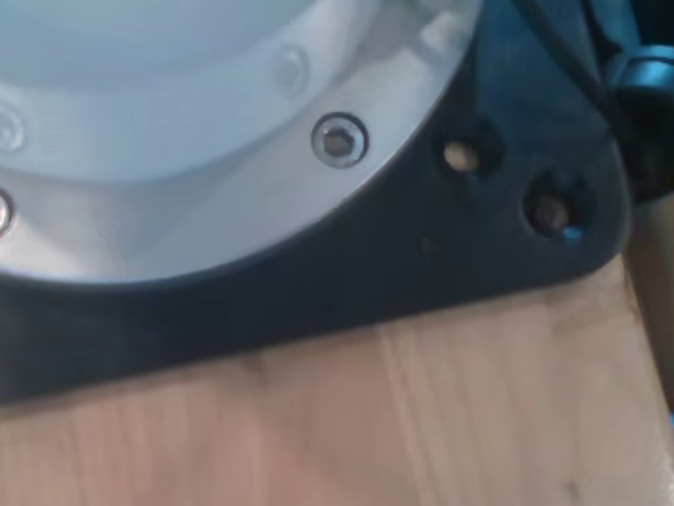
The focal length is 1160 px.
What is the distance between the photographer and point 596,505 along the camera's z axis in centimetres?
18.8

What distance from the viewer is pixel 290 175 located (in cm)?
16.3

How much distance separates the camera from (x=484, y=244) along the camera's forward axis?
189 mm

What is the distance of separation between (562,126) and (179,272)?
0.231ft

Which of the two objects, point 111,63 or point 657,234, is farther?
point 657,234

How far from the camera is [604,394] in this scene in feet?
0.63

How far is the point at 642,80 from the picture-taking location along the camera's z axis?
0.638ft

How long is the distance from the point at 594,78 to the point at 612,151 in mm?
12

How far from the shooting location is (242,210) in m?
0.17

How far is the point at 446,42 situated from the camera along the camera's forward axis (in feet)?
0.57

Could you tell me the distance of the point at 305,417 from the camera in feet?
0.61

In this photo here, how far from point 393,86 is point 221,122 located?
0.04 metres

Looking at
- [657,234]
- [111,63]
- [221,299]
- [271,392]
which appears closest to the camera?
[111,63]

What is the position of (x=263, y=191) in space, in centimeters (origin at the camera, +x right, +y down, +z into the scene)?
(-1.0, -0.9, 16.2)

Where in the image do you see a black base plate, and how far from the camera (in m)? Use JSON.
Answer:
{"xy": [158, 345], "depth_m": 0.180}

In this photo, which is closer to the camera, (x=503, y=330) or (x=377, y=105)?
(x=377, y=105)

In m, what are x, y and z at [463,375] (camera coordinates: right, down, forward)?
(0.021, 0.020, 0.189)

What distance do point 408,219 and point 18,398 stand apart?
67mm
